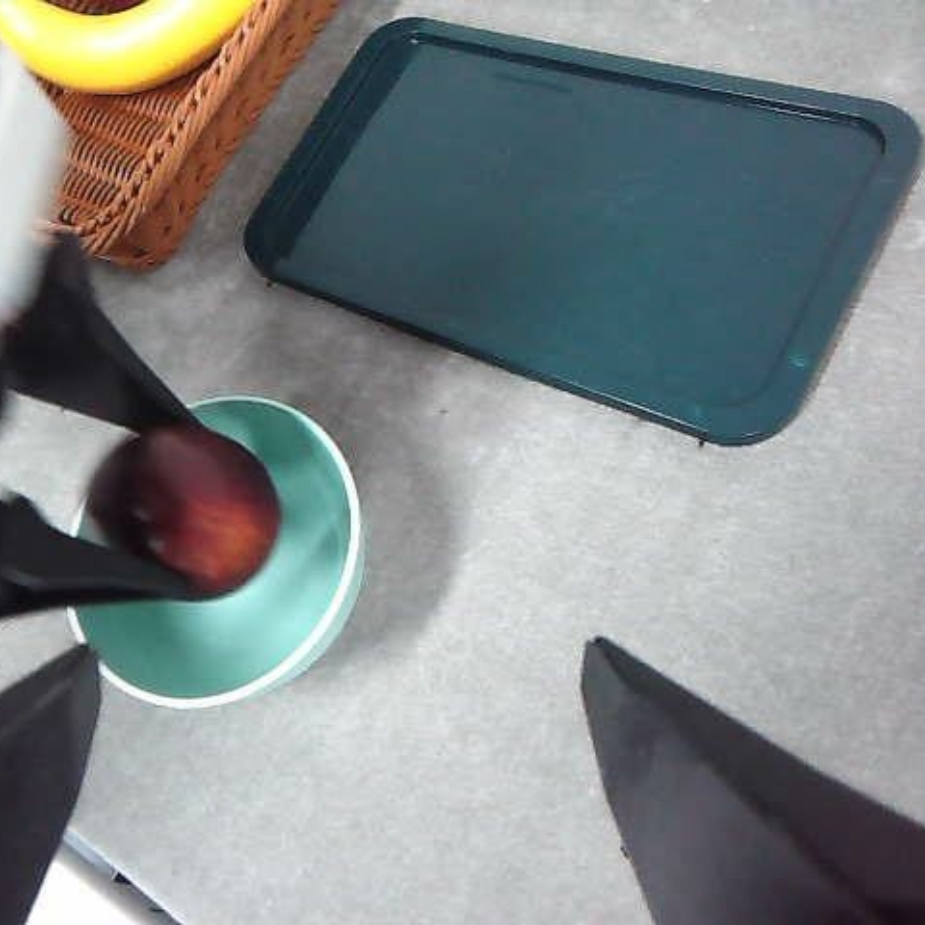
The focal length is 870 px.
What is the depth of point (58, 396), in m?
0.295
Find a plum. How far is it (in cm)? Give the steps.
Position in the image: (185, 505)
Edges: (109, 457), (271, 546)
Span in pixels = sqrt((271 - 109)^2 + (546 - 457)^2) = 185 px
Actual span: about 6.0 cm
Depth = focal length * actual span / span in pixels = 870 * 6.0 / 185 = 28.2 cm
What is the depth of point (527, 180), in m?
0.404
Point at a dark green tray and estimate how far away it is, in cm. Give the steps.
Position in the image: (577, 214)
Edges: (323, 104), (857, 294)
Span in pixels = sqrt((857 - 323)^2 + (294 - 104)^2) = 567 px
Actual span: about 26.9 cm
Depth = focal length * actual span / span in pixels = 870 * 26.9 / 567 = 41.3 cm
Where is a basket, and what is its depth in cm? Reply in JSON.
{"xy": [174, 135], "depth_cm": 40.3}
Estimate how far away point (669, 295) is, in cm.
35.9
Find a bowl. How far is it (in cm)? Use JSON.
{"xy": [311, 559], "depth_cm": 35.2}
